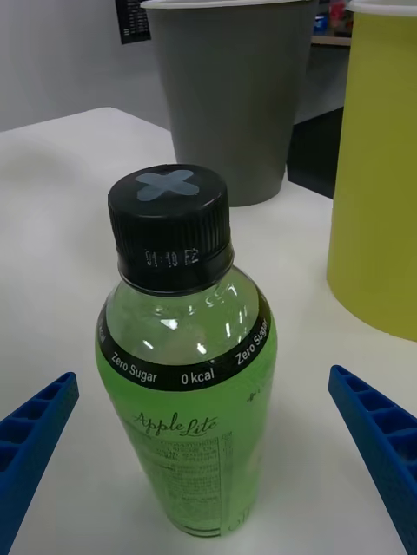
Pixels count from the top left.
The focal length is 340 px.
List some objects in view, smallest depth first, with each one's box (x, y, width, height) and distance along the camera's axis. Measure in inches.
green plastic bottle: [96, 165, 180, 372]; 3.6 in
yellow cup: [328, 13, 89, 328]; 10.8 in
gray cup: [142, 0, 175, 206]; 14.0 in

